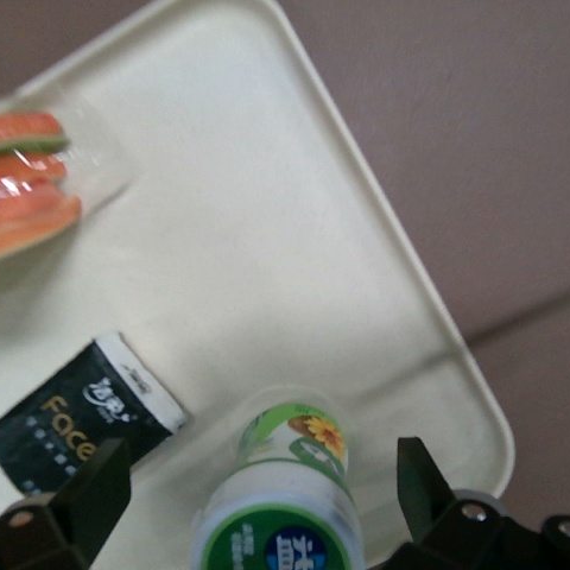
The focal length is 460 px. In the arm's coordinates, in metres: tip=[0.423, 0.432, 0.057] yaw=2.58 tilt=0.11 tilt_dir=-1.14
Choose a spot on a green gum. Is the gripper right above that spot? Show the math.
Green gum: at (291, 488)
Spot straight below the gripper: (267, 442)
Error right in the picture ≈ 0.010 m
Error up in the picture ≈ -0.007 m
Picture right, in the arm's axes = (cos(yaw), sin(yaw)) = (cos(2.58), sin(2.58)) = (-0.846, 0.533)
Picture up, in the arm's axes = (-sin(yaw), cos(yaw)) = (-0.533, -0.846)
Move = error right · picture right + error up · picture up = 0.010 · (-0.846, 0.533) + (-0.007) · (-0.533, -0.846) = (-0.005, 0.011) m
Goal = tip + move = (0.423, 0.432) + (-0.005, 0.011) = (0.418, 0.443) m
Length of the move = √((-0.005)² + 0.011²) = 0.012 m
Lined up (within 0.02 m)? 0.012 < 0.02, so yes
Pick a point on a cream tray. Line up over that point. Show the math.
Cream tray: at (267, 179)
Spot straight below the gripper: (267, 442)
Error right in the picture ≈ -0.007 m
Error up in the picture ≈ 0.097 m
Picture right, in the arm's axes = (cos(yaw), sin(yaw)) = (cos(2.58), sin(2.58)) = (-0.846, 0.533)
Picture up, in the arm's axes = (-sin(yaw), cos(yaw)) = (-0.533, -0.846)
Move = error right · picture right + error up · picture up = -0.007 · (-0.846, 0.533) + 0.097 · (-0.533, -0.846) = (-0.046, -0.086) m
Goal = tip + move = (0.423, 0.432) + (-0.046, -0.086) = (0.377, 0.346) m
Length of the move = √((-0.046)² + (-0.086)²) = 0.098 m
Lined up before moving (within 0.02 m)? 0.098 ≥ 0.02, so no
